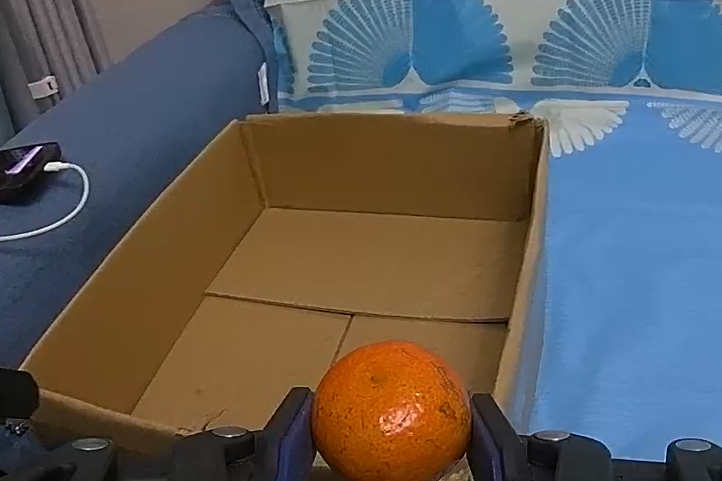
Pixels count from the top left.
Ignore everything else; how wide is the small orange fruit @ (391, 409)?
32mm
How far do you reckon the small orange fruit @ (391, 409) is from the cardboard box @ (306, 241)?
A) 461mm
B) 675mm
A
